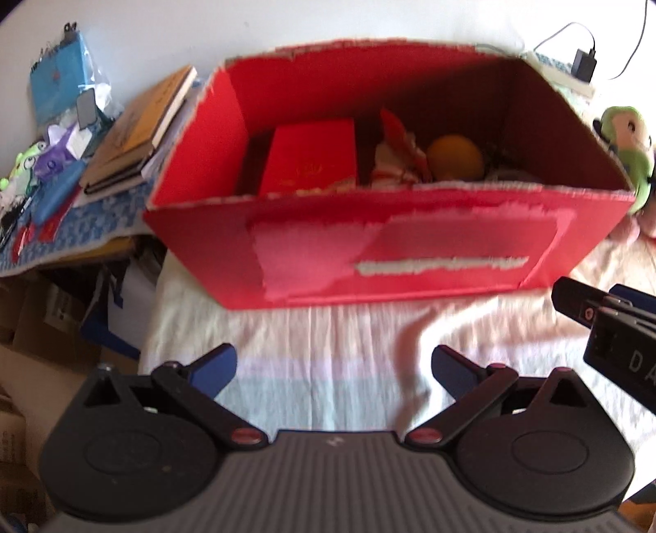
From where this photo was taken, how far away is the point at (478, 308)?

22.9 centimetres

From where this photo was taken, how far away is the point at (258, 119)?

28.6 centimetres

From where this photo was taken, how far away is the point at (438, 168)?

25.5 centimetres

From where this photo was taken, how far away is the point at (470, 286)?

21.5 centimetres

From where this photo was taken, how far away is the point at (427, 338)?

22.3 centimetres

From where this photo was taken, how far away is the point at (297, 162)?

26.2 centimetres

